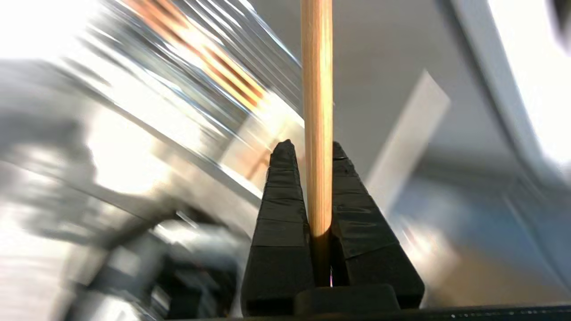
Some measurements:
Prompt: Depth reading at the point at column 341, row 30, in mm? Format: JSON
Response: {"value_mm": 516}

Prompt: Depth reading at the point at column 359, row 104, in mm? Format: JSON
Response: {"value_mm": 699}

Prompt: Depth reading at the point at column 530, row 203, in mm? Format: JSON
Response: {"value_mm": 590}

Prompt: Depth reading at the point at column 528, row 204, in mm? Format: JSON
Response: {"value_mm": 590}

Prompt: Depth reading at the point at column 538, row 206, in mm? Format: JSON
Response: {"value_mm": 585}

